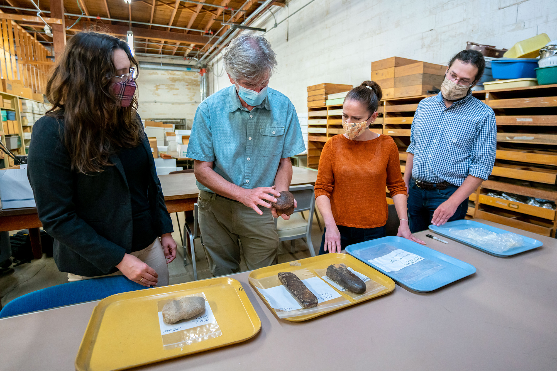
Prompt: Of the yellow tray at 322,264 and the surface at 229,116, which sits deeper in the scene?
Response: the surface at 229,116

Prompt: The clear plastic bag at 287,298 is less than 0.6 meters from camera, true?
Response: no

Prompt: depth of the handwritten label card at 289,301
No need to be exact.
Response: 1.0 meters

Prompt: What depth would a depth sensor at the camera report for the rolled-up sleeve at 484,148? No need to be exact.
Response: 1.7 meters

